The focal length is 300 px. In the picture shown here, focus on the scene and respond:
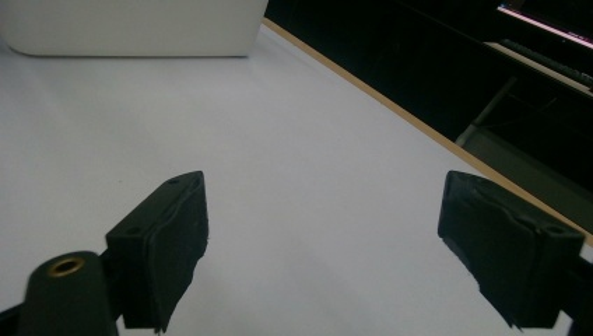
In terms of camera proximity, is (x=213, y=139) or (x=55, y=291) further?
(x=213, y=139)

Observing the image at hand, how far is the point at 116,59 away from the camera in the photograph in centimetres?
31.8

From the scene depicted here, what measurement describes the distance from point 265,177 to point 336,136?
0.13 m

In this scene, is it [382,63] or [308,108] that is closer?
[308,108]

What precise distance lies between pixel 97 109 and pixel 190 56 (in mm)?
159

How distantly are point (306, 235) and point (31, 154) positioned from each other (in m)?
0.19

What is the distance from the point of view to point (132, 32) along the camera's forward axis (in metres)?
0.31

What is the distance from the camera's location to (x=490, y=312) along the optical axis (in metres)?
0.23

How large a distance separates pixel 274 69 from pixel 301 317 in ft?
1.15

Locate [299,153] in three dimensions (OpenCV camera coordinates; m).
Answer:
(0.005, -0.016, 0.302)

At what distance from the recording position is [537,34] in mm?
1329

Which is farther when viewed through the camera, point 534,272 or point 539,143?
point 539,143

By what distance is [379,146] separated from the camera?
37.2 cm

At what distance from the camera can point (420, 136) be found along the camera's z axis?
434mm

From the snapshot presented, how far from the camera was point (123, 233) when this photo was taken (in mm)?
62

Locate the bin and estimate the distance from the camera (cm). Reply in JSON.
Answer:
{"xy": [132, 27], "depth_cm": 30.7}

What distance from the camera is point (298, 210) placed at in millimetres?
242

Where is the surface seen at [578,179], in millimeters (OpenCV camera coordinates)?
(1474, 57, 1568)
